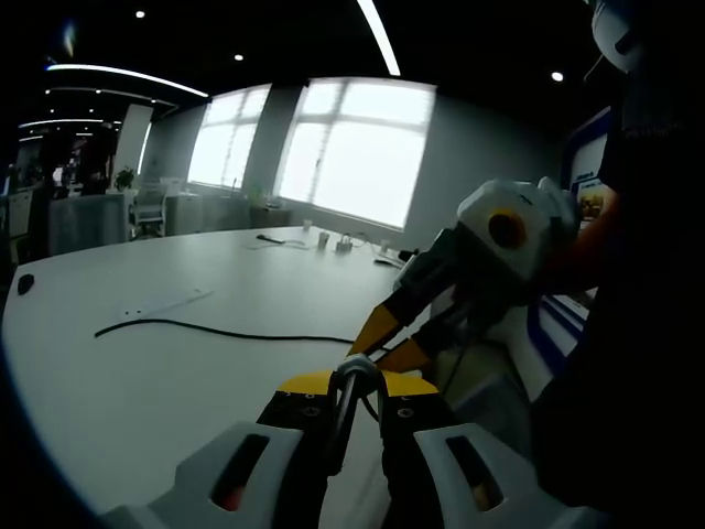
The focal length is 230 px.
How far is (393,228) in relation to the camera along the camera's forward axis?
8.166 feet

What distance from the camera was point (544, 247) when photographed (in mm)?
111

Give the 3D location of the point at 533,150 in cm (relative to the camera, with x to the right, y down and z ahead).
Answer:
(191.2, -126.3, 173.5)

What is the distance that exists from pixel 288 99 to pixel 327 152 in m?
1.185

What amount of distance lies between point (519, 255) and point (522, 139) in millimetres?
2729

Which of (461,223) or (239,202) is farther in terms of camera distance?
(239,202)

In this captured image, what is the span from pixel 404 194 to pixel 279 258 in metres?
1.809

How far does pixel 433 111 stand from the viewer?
2086mm

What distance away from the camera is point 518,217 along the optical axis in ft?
0.378

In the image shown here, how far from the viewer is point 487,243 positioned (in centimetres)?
14.5

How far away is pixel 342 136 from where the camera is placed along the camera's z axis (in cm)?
255.3

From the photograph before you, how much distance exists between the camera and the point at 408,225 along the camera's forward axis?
242.4cm

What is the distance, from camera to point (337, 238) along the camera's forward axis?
1.959 meters

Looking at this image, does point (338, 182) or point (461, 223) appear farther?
point (338, 182)

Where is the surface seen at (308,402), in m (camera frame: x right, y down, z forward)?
(-0.018, 0.051, 0.077)

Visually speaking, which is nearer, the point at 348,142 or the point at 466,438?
the point at 466,438

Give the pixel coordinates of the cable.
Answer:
[339, 414]

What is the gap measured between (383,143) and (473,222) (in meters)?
2.657
